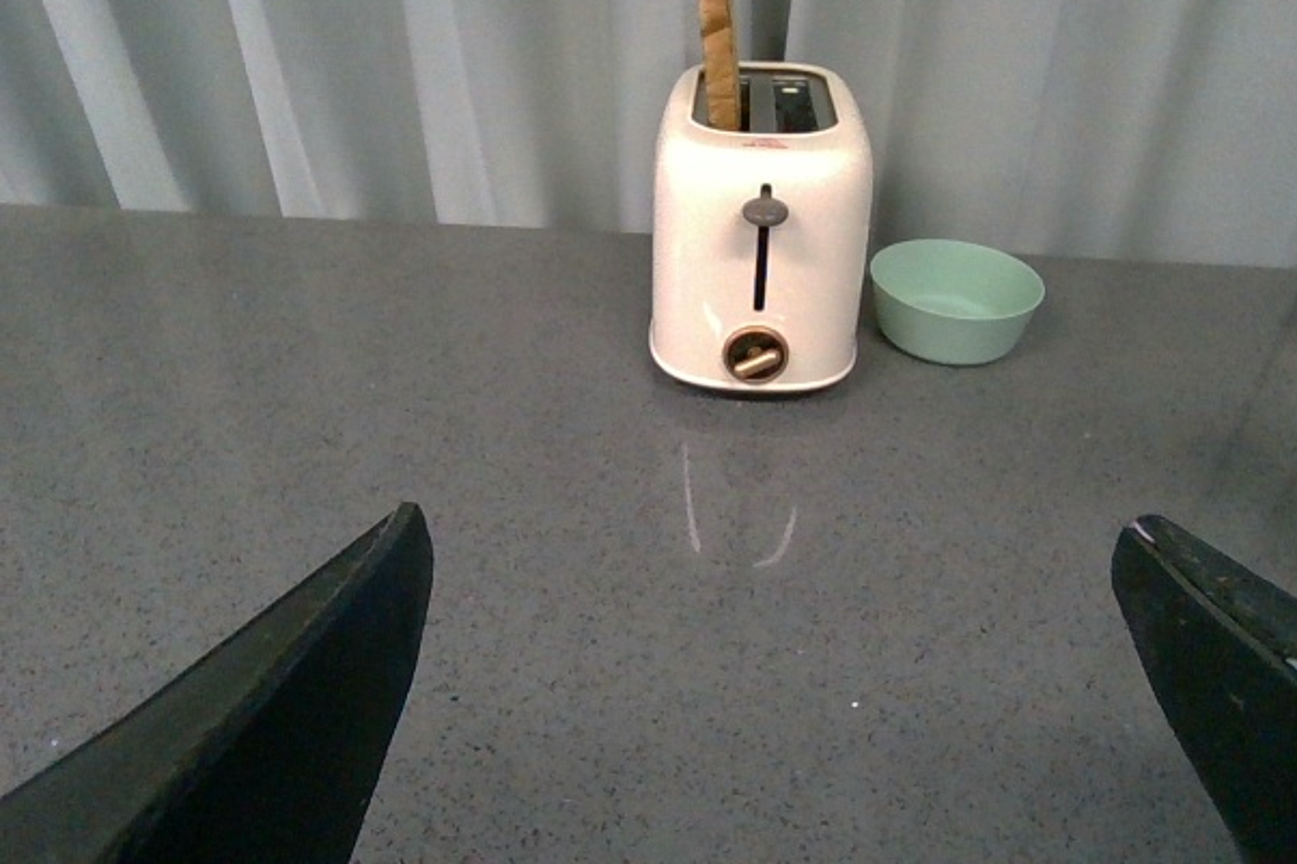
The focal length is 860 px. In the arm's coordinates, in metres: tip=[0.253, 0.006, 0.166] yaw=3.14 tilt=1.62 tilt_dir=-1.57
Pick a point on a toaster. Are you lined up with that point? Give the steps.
Toaster: at (763, 205)
Going straight down, the gripper lands: below the picture
Error right in the picture ≈ 0.035 m
Error up in the picture ≈ 0.366 m
Picture right, in the arm's axes = (cos(yaw), sin(yaw)) = (cos(3.14), sin(3.14)) = (-1.000, 0.002)
Picture up, in the arm's axes = (-sin(yaw), cos(yaw)) = (-0.002, -1.000)
Move = error right × picture right + error up × picture up = 0.035 × (-1.000, 0.002) + 0.366 × (-0.002, -1.000) = (-0.036, -0.366) m
New position = tip + move = (0.253, 0.006) + (-0.036, -0.366) = (0.217, -0.360) m
Distance to move = √((-0.036)² + (-0.366)²) = 0.368 m
Lined up (within 0.02 m)? 0.368 ≥ 0.02, so no
